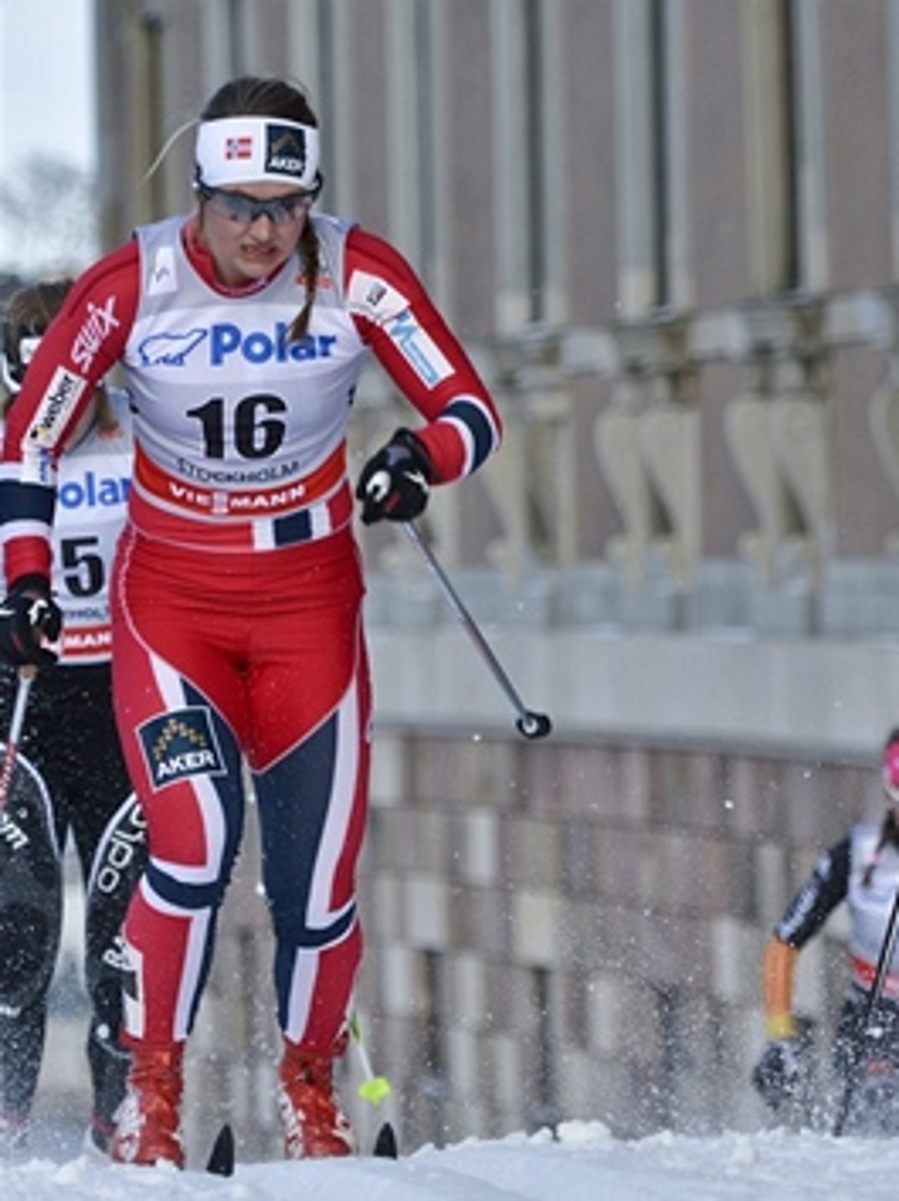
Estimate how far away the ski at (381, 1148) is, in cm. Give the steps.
Opposite edges: (209, 1152), (398, 1150)
Real span ≈ 33.2 cm
Span in pixels = sqrt((398 - 209)^2 + (1152 - 1150)^2) = 189 px
Focal length ≈ 10530 px
Distance = focal length * real span / span in pixels = 10530 * 33.2 / 189 = 1849.7 cm
